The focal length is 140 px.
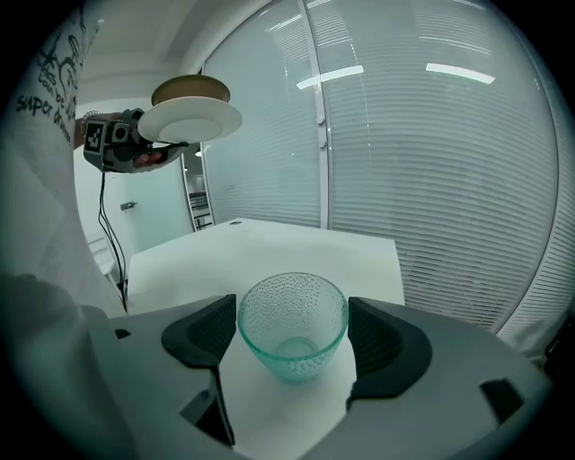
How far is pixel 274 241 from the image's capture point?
44.4cm

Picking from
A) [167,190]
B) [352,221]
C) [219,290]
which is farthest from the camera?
[167,190]

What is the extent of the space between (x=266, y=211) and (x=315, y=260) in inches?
21.65

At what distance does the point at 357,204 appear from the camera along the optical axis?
1.626 ft

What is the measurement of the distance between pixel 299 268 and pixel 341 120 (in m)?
0.553

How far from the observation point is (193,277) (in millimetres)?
273

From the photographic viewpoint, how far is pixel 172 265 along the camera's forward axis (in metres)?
0.318

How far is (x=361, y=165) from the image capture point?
1.459 ft

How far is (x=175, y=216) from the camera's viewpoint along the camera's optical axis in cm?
158.7

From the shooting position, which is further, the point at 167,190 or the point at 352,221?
the point at 167,190

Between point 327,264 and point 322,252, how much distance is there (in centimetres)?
6.0

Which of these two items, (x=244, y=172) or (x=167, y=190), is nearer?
(x=244, y=172)

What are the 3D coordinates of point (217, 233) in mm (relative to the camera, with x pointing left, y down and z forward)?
(315, 23, 569)

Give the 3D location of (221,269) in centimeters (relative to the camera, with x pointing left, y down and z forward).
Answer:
(16.2, 10.0, 30.4)

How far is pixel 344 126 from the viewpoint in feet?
1.403

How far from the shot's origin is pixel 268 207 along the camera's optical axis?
781 mm

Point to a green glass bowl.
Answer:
(293, 314)

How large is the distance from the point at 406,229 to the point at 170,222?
92.89 inches
